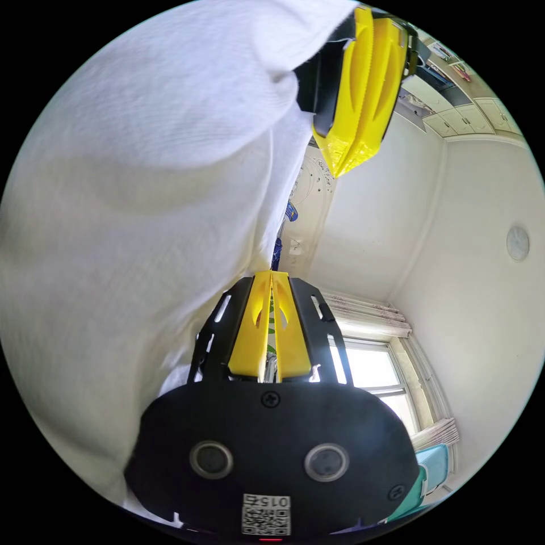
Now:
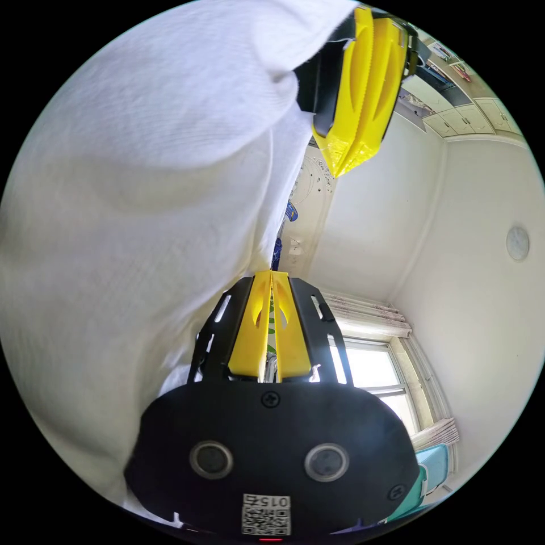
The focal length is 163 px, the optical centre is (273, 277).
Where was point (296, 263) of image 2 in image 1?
[296, 263]
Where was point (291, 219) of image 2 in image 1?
[291, 219]
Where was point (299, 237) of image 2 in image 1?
[299, 237]
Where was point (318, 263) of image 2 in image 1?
[318, 263]
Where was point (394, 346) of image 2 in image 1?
[394, 346]
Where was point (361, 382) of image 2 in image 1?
[361, 382]
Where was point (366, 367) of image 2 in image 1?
[366, 367]
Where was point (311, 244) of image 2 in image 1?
[311, 245]
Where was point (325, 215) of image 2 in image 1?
[325, 215]
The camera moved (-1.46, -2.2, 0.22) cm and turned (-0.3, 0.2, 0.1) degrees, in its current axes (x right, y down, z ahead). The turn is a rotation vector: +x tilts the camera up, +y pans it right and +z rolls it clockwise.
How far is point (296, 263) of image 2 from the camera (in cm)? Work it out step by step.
Match in image 1: (296, 263)
Lens distortion: small
Corrected for the turn = (296, 263) rotated by (0.3, -0.2, -0.1) degrees = (295, 262)
Disparity in x = 295 - 296 = -1 px, too small to triangulate
Depth ≈ 327.1 cm
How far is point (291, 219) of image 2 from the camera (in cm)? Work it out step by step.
Match in image 1: (291, 219)
Lens distortion: small
Corrected for the turn = (291, 219) rotated by (0.3, -0.2, -0.1) degrees = (290, 218)
Disparity in x = 290 - 291 = -1 px, too small to triangulate
Depth ≈ 264.1 cm
